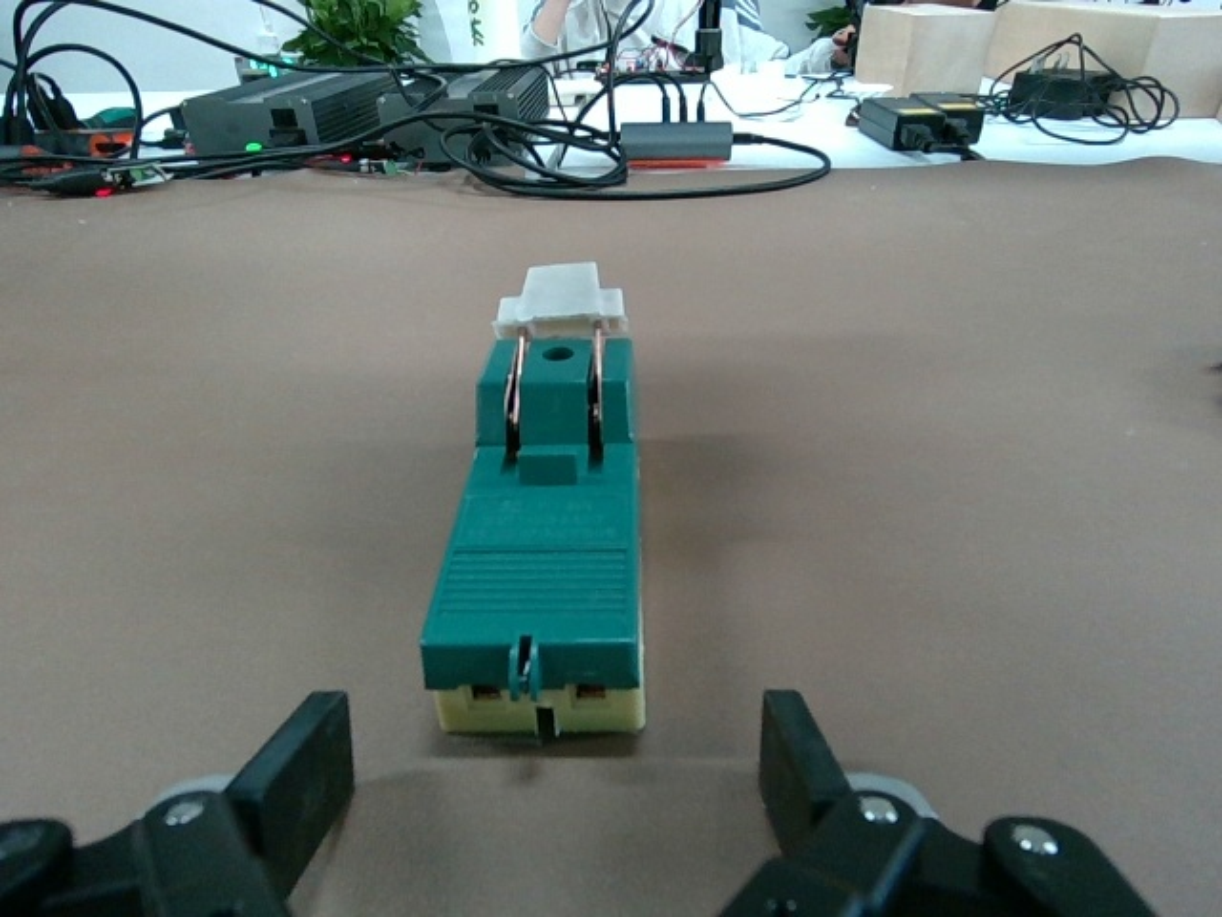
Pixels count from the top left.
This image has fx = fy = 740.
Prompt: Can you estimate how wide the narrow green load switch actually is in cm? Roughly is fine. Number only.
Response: 4

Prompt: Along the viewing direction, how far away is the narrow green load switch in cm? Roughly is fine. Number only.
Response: 14

